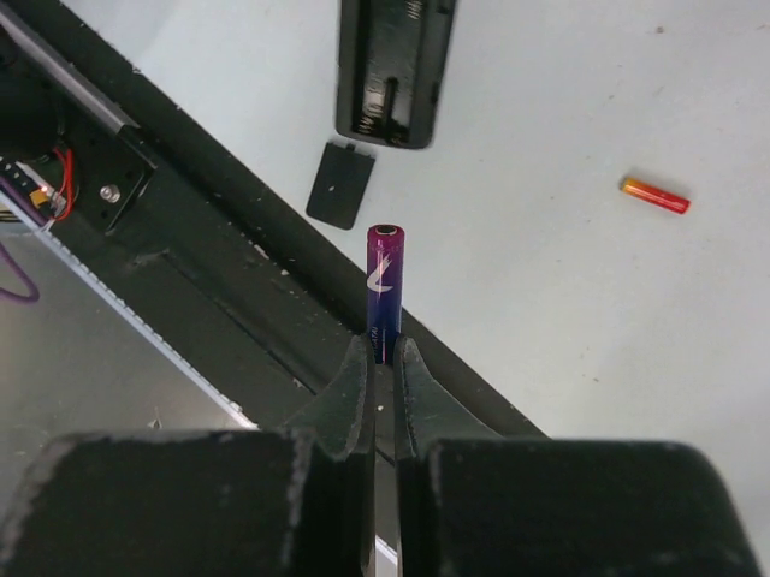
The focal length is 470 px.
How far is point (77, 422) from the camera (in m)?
0.435
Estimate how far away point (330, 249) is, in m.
0.365
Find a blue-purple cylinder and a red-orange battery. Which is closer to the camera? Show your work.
Blue-purple cylinder: at (386, 237), depth ≈ 13.1 cm
Red-orange battery: at (632, 186), depth ≈ 30.6 cm
Depths: 13.1 < 30.6
Closer: blue-purple cylinder
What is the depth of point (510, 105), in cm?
31.9
